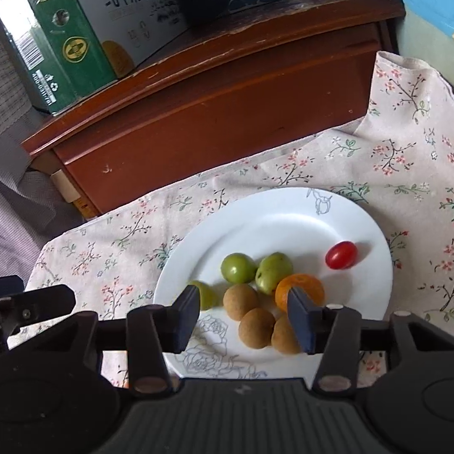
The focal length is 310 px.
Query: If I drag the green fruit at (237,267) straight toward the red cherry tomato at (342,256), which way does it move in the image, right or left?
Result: right
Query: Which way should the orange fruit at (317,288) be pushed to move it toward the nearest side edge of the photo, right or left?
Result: right
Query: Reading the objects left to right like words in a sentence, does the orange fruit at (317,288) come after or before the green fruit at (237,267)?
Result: after
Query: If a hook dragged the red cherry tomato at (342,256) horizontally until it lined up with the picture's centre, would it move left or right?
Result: left
